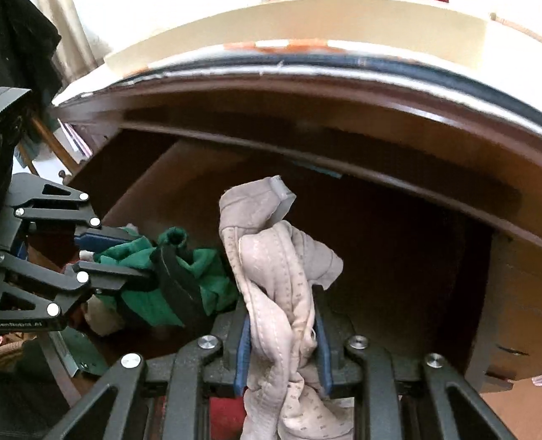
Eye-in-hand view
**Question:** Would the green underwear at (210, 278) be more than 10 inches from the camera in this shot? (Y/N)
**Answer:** N

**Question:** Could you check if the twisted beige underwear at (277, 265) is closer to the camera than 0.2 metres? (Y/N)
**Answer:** Y

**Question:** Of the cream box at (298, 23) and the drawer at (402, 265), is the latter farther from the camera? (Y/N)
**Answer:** Y

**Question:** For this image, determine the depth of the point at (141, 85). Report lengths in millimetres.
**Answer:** 169

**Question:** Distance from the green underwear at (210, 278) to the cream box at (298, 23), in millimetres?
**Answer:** 149

